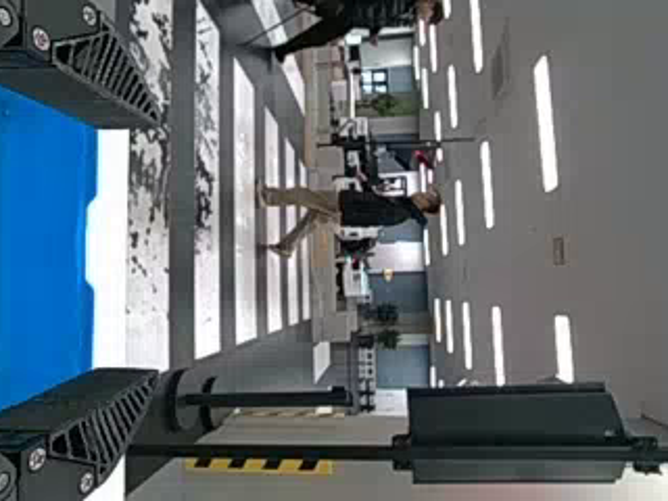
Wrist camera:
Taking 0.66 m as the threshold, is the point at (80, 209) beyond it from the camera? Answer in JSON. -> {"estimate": false}
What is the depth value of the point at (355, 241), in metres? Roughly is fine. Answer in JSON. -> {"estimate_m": 10.4}
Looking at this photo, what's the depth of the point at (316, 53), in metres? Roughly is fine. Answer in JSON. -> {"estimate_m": 7.1}
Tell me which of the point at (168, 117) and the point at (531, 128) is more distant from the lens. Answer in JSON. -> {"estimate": "point at (531, 128)"}
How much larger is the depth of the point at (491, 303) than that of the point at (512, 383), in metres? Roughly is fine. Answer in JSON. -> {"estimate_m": 0.9}
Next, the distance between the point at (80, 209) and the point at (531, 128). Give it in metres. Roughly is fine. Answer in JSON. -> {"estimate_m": 5.2}
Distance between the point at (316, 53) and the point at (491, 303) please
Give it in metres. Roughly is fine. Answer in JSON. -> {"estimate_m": 4.7}
